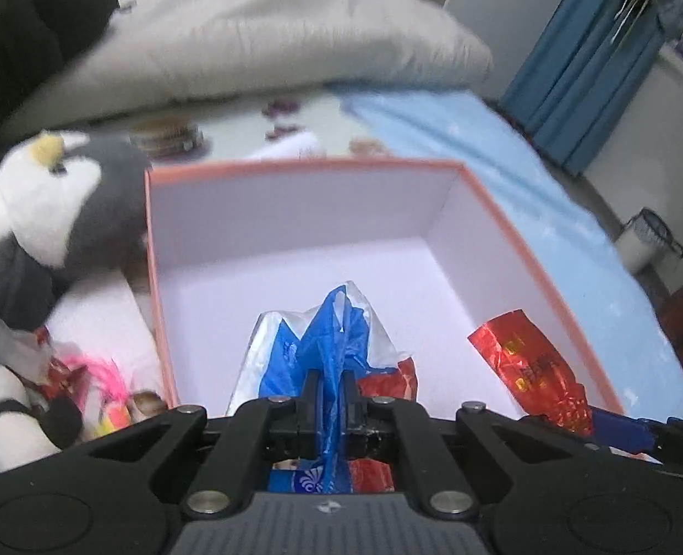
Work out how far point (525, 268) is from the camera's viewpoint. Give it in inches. 13.8
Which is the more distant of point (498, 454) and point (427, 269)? point (427, 269)
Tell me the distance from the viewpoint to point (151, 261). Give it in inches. 9.1
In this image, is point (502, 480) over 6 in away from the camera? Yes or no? No
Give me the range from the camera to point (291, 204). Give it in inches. 14.3
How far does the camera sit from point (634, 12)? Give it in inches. 43.9
